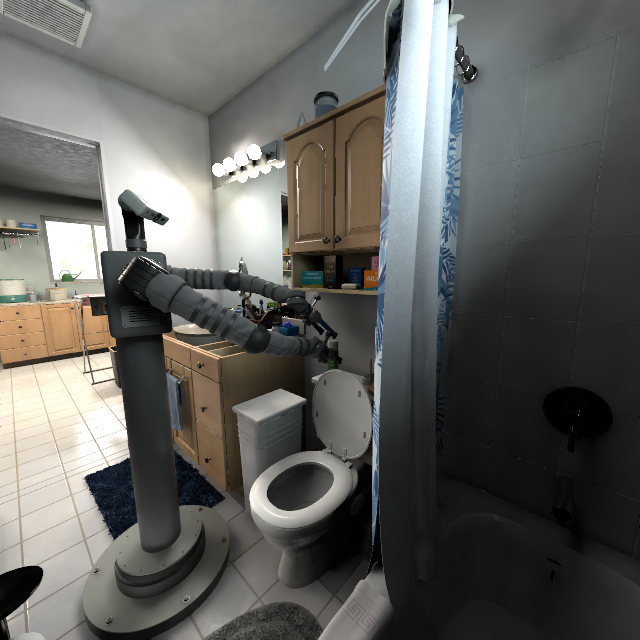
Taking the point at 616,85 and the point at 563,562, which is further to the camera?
the point at 563,562

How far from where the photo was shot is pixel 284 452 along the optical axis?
1.42m

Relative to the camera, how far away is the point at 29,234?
396.0cm

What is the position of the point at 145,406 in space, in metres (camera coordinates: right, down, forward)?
(-0.637, 0.316, 1.050)

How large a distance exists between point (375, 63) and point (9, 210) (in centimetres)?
533.3

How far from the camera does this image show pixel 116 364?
10.095 ft

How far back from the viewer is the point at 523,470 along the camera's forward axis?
105.9cm

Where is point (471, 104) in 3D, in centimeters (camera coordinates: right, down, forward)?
(54.3, -77.2, 103.0)

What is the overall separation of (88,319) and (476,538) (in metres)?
5.28

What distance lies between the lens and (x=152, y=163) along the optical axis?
6.502 ft

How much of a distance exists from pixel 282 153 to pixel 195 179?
2.885ft

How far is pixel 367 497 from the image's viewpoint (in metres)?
1.59

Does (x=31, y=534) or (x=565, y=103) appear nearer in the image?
(x=565, y=103)

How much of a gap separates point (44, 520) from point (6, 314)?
363.6 centimetres

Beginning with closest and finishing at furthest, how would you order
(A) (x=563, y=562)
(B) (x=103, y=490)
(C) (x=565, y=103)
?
1. (C) (x=565, y=103)
2. (A) (x=563, y=562)
3. (B) (x=103, y=490)

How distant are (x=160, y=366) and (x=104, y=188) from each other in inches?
57.60

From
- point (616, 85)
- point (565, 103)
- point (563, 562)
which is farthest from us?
point (563, 562)

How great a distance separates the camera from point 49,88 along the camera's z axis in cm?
158.4

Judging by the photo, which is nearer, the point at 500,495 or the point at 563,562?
the point at 563,562

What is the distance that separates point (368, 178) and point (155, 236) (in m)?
1.64

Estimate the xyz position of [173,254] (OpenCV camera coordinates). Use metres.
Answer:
(-1.092, -0.488, 2.143)

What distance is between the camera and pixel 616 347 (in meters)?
0.85

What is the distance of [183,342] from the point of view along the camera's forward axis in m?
1.71
